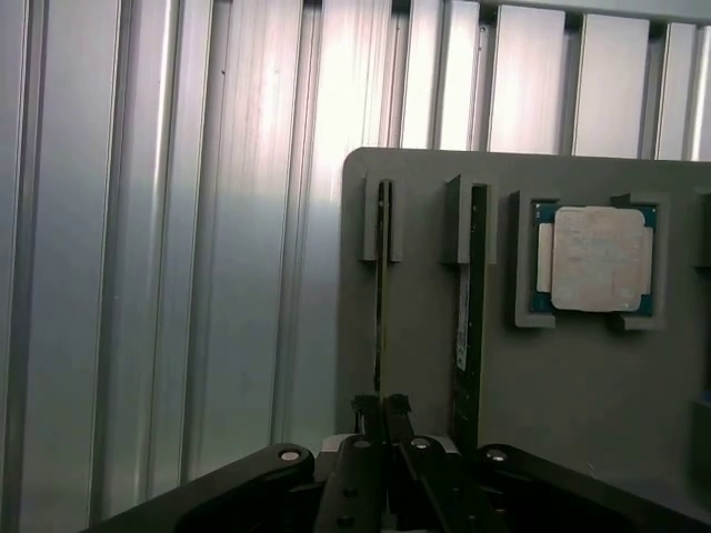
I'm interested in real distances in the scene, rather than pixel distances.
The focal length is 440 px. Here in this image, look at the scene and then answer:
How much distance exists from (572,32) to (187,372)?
23.5 cm

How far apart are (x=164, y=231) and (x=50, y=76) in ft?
0.278

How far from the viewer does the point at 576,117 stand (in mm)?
199

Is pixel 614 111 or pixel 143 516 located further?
pixel 614 111

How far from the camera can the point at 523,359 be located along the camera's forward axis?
0.632 feet

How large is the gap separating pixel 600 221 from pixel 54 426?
0.832 feet

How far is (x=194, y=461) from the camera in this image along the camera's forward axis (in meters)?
0.197

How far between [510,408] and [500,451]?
99 mm

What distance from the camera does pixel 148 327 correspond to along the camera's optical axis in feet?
0.640

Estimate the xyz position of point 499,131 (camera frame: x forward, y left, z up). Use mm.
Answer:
(197, -66, 64)

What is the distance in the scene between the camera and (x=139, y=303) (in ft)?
0.639

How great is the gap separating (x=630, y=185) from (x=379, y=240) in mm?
118

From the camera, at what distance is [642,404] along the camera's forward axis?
0.195m

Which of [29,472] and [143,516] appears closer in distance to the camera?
[143,516]

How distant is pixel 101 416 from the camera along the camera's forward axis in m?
0.195

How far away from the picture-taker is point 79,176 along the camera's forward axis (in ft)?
0.630

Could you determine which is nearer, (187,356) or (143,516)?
(143,516)

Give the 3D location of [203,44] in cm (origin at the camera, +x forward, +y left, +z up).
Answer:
(19.3, 6.7, 10.1)

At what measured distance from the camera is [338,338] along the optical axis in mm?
194

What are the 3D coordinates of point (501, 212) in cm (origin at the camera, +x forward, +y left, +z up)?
(19.0, -6.4, 2.6)

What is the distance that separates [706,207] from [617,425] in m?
0.105
